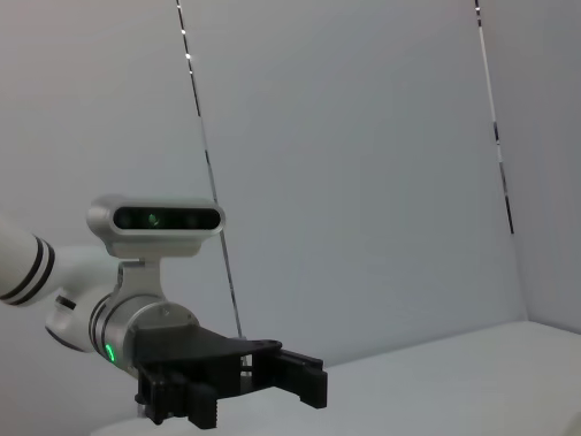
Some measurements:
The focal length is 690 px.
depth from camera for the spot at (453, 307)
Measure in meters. About 0.955 meters.
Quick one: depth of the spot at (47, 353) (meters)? Maybe 0.832 meters.
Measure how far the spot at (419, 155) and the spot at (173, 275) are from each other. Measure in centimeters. Straight line: 35.7 centimeters.
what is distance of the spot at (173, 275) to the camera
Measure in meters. 0.863 meters, roughly.
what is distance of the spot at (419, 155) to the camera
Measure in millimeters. About 925 millimeters.
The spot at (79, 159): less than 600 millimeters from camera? No
